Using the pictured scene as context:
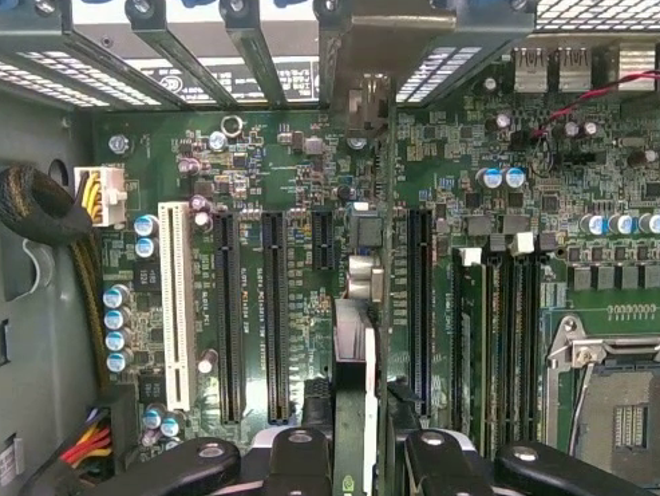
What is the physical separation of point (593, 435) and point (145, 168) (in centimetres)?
22.9

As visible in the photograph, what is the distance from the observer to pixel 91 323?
0.224 metres

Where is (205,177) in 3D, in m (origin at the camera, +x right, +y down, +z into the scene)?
(-0.053, -0.030, 0.223)

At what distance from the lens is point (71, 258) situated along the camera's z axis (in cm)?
21.4

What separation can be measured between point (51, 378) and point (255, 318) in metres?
0.081

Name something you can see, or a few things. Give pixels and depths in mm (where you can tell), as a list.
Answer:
- motherboard (549, 213): 227 mm
- gpu (362, 367)

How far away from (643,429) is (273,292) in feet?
0.580

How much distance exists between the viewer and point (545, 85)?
207 millimetres

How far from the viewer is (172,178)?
0.731 feet

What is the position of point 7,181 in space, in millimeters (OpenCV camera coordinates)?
(-100, -20, 161)

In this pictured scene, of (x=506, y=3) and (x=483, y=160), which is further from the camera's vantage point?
(x=483, y=160)

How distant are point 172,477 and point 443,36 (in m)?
0.104

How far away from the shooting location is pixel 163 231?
0.702 feet

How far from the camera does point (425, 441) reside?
0.347 ft

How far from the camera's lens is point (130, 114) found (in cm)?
22.0

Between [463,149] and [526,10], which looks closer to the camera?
[526,10]

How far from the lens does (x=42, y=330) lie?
0.632 ft

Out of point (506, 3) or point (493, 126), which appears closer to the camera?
point (506, 3)
